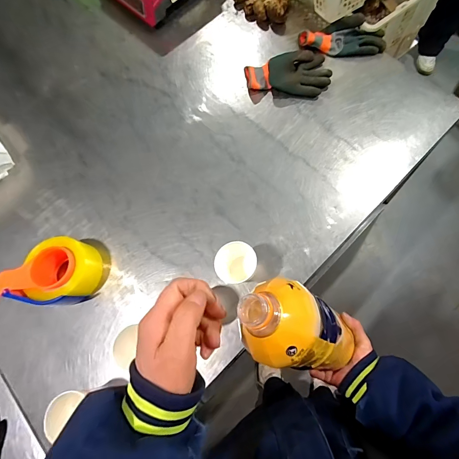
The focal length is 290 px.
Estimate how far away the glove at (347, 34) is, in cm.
73.3
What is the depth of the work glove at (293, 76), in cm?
71.0
